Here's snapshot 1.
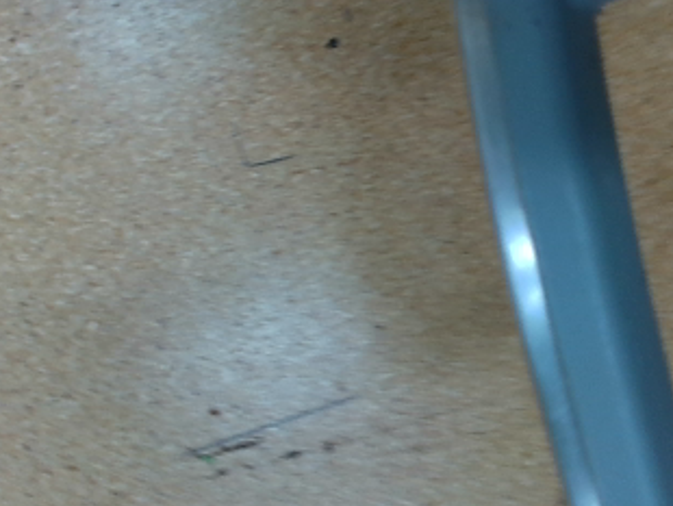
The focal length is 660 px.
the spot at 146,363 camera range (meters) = 0.222
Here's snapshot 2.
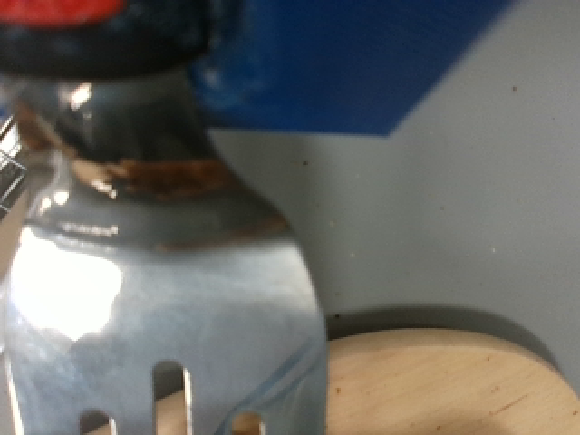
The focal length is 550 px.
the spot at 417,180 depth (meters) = 0.134
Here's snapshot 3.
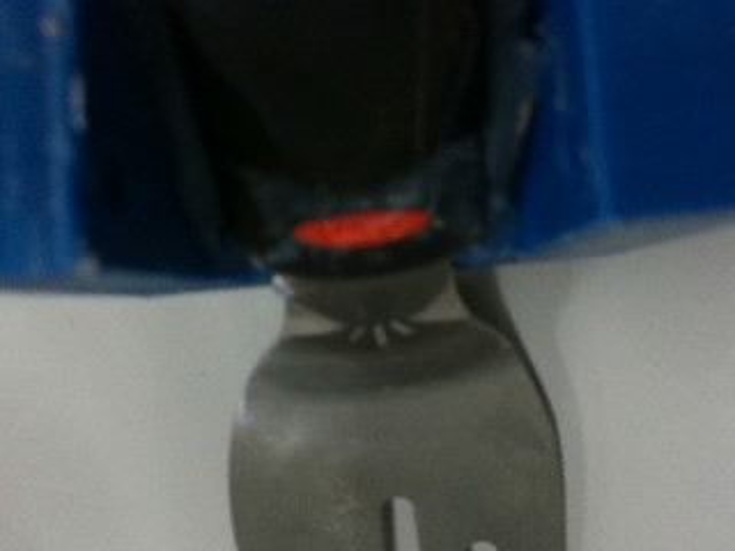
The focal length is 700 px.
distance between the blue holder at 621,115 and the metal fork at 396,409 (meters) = 0.055
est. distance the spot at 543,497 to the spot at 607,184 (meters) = 0.062
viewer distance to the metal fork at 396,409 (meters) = 0.084
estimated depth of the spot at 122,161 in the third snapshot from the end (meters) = 0.219
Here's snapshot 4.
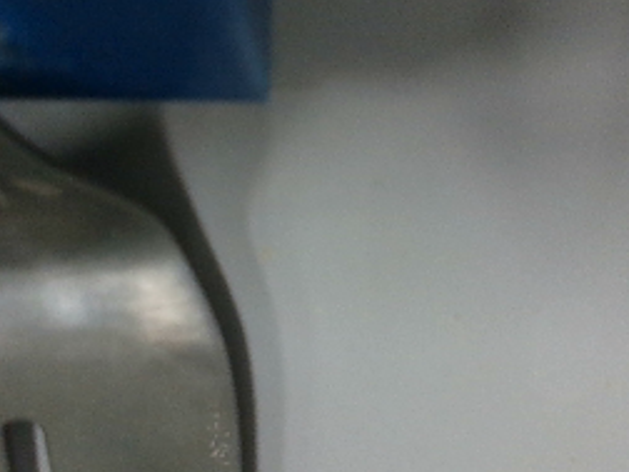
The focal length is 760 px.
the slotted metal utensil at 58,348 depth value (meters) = 0.077
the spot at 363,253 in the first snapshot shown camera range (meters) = 0.227
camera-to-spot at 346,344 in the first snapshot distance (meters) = 0.227
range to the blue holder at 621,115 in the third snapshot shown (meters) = 0.035
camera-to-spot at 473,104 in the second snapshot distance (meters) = 0.131
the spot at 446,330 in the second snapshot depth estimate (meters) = 0.136
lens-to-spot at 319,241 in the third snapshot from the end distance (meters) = 0.132
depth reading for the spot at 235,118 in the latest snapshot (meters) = 0.071
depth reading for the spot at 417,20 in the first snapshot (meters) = 0.225
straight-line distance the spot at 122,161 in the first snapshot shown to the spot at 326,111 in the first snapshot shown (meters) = 0.069
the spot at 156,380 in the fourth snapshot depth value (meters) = 0.077
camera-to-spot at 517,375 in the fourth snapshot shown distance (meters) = 0.079
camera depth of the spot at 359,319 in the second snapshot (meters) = 0.142
